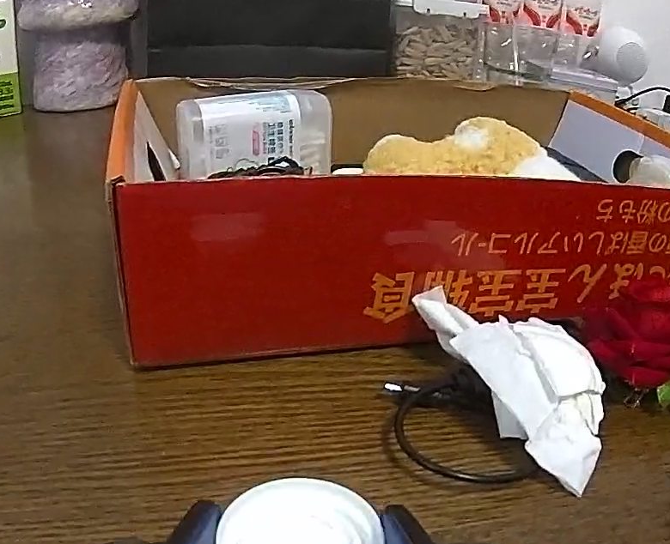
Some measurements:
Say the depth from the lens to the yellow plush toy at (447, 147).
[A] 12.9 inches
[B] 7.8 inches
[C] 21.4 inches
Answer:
A
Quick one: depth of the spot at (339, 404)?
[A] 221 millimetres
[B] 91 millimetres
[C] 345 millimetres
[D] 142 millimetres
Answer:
A
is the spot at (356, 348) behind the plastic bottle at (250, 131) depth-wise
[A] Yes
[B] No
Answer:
B
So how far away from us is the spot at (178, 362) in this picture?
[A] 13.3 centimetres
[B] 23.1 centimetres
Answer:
B
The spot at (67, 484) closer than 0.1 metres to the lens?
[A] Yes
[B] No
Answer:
B
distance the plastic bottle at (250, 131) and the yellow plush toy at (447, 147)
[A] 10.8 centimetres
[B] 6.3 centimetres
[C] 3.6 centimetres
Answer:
A
